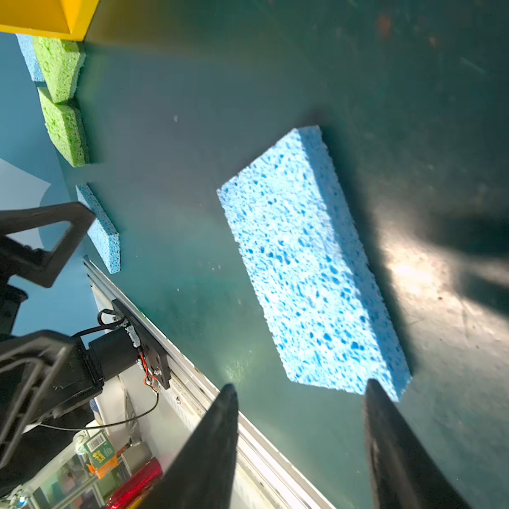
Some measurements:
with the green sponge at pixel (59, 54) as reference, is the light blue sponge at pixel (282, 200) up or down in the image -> down
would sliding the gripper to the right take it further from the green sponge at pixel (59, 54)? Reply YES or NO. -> YES
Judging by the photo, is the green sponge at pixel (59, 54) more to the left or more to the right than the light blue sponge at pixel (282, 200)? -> left
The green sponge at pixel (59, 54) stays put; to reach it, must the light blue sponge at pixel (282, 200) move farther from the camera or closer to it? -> farther
